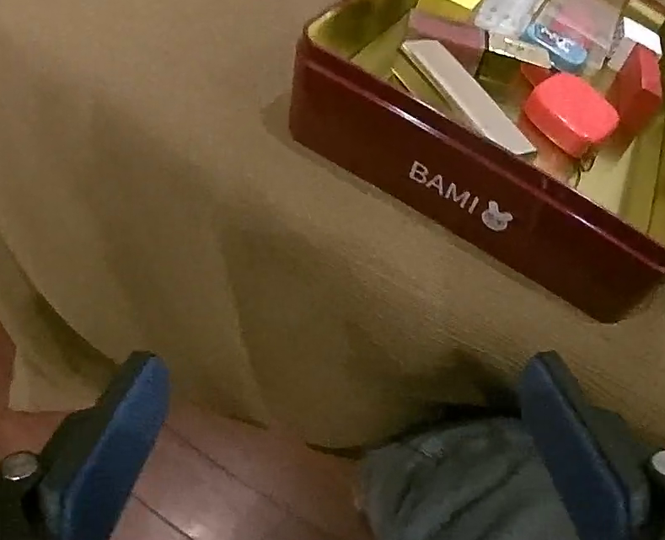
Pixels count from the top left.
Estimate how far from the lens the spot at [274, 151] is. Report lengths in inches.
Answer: 8.9 inches or so.
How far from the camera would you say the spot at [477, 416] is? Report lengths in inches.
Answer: Somewhere near 10.1 inches.
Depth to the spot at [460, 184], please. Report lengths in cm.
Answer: That's 18.7 centimeters.
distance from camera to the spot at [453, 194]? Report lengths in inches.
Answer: It's about 7.6 inches away.
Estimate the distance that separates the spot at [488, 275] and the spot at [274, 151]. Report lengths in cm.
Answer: That's roughly 10.7 centimeters.
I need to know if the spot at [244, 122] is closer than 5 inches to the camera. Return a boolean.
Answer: false
